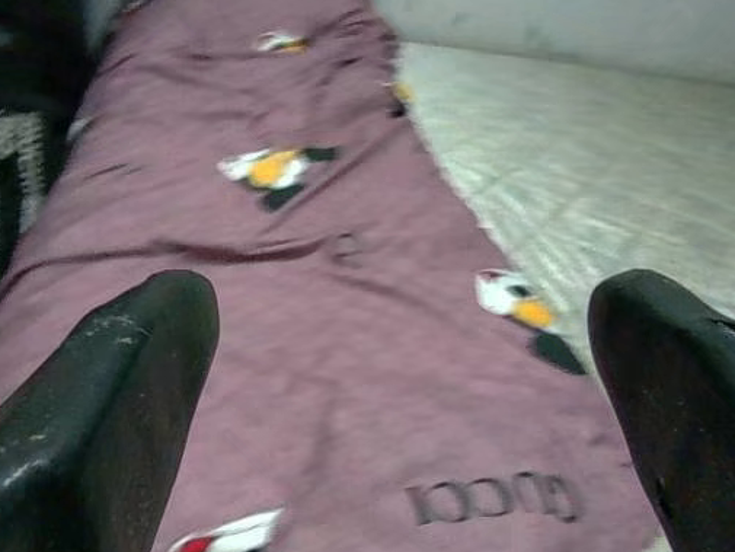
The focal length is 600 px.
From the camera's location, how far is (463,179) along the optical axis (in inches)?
29.63

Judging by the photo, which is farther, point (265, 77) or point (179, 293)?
point (265, 77)

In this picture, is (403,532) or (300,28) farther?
(300,28)

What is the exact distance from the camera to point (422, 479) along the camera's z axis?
304mm

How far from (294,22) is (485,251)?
2.155ft

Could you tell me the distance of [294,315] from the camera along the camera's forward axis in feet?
1.50

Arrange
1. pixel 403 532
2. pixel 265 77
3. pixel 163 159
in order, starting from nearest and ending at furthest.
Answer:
pixel 403 532 → pixel 163 159 → pixel 265 77

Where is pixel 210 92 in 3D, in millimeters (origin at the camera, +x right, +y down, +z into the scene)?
(-206, -242, 772)

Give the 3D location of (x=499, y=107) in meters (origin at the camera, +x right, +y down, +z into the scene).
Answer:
(0.232, -0.295, 1.025)

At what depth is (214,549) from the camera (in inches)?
11.68

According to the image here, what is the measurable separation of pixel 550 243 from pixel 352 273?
10.44 inches

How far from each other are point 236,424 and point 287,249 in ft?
0.63

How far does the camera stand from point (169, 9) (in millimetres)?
944

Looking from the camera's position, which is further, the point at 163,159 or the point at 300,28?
the point at 300,28

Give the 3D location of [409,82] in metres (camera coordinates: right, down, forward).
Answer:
(0.076, -0.347, 1.050)

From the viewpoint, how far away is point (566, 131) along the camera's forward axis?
0.97 meters

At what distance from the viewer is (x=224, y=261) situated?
50.2cm

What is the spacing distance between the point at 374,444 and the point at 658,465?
0.26 meters

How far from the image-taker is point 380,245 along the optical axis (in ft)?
1.77

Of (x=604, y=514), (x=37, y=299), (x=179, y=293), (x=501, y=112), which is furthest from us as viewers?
(x=501, y=112)

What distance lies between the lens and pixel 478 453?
322 millimetres

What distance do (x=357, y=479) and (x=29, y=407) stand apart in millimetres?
260

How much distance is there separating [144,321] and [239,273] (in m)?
0.42
